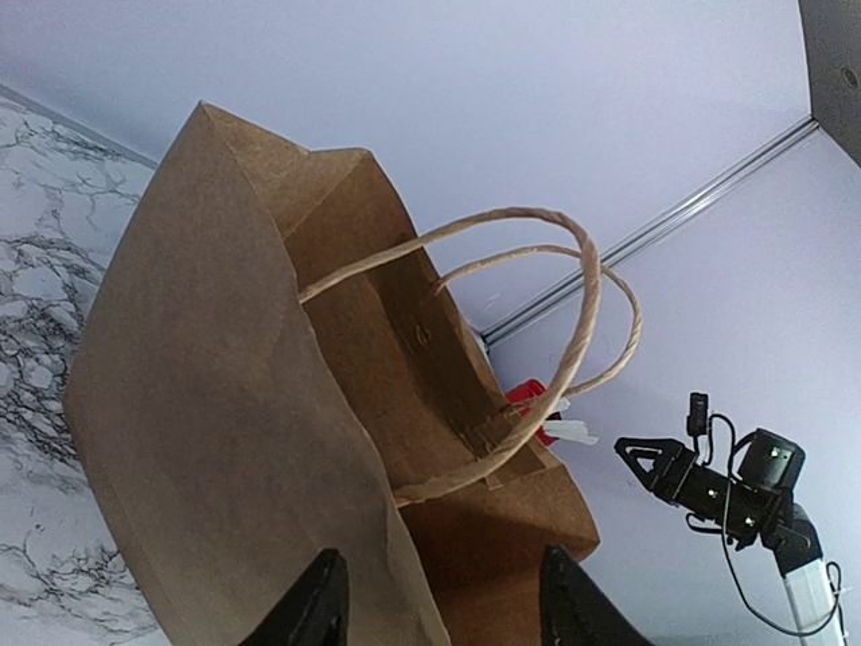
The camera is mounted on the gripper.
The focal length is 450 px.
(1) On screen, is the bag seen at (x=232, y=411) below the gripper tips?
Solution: No.
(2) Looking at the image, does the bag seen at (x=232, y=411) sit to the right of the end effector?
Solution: no
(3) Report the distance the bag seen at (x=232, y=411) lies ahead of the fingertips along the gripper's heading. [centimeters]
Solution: The bag seen at (x=232, y=411) is 6.9 cm ahead.
